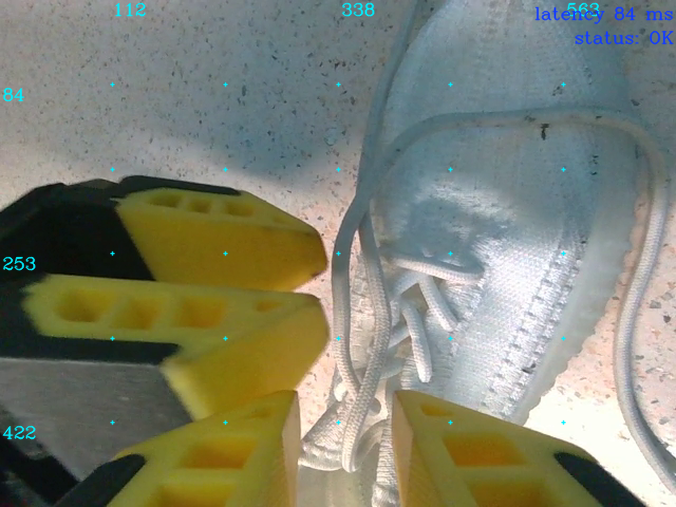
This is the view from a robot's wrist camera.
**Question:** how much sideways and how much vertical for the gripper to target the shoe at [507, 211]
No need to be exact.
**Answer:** right: 53 mm and up: 26 mm

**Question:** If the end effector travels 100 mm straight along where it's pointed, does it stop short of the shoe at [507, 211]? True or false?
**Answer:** false

